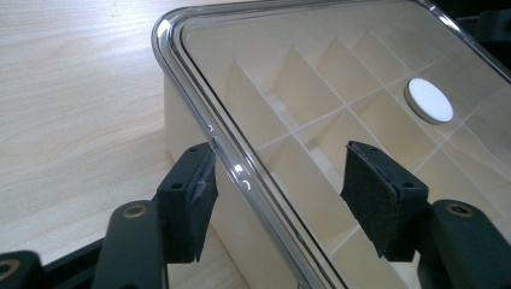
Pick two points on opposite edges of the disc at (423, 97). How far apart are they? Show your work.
True span: about 3.5 cm
Edges: (408, 82), (447, 121)
Span in pixels = sqrt((447 - 408)^2 + (121 - 82)^2) = 55 px
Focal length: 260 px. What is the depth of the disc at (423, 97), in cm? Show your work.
Distance = focal length * true span / span in pixels = 260 * 3.5 / 55 = 16.5 cm
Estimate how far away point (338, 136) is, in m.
0.203
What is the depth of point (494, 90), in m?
0.246
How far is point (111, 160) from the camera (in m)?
0.162
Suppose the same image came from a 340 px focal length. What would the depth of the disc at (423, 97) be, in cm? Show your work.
Distance = focal length * true span / span in pixels = 340 * 3.5 / 55 = 21.6 cm
